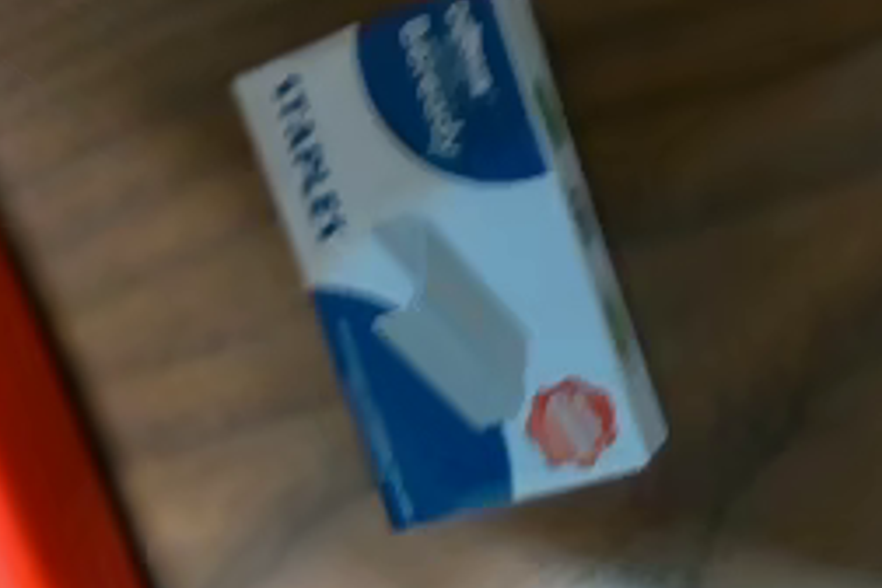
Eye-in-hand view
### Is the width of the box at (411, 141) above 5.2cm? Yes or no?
no

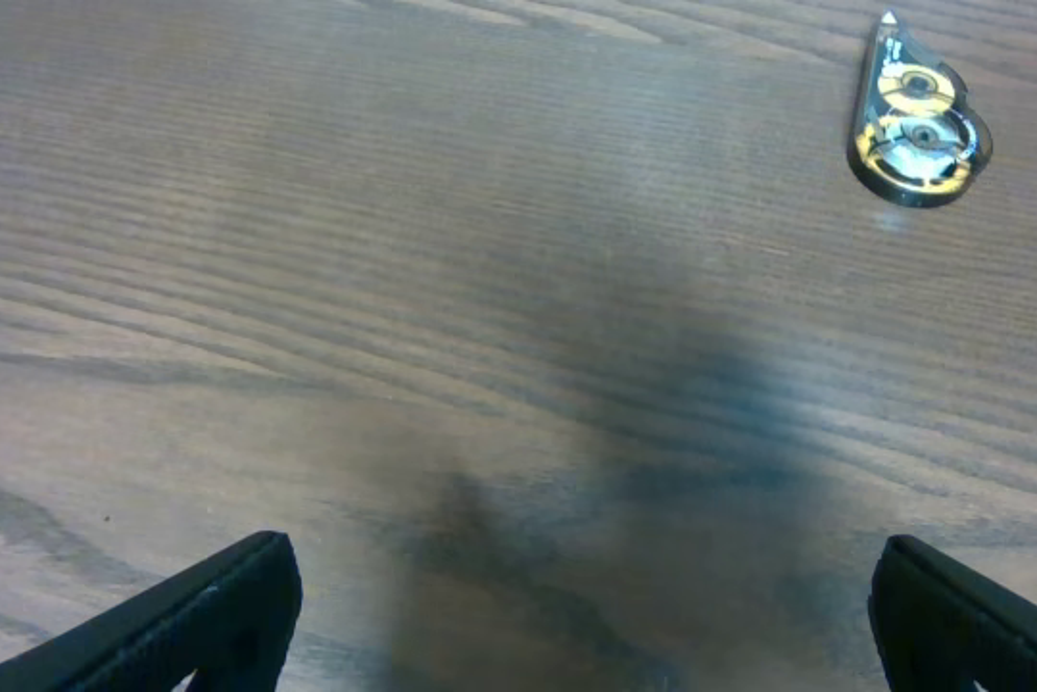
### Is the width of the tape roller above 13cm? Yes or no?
no

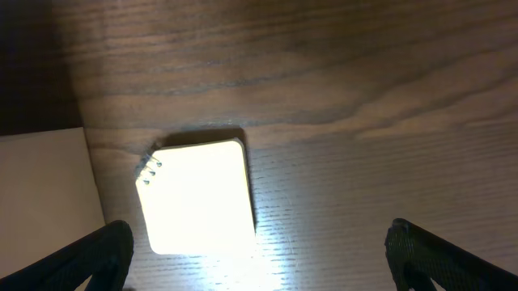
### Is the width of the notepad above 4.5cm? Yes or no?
yes

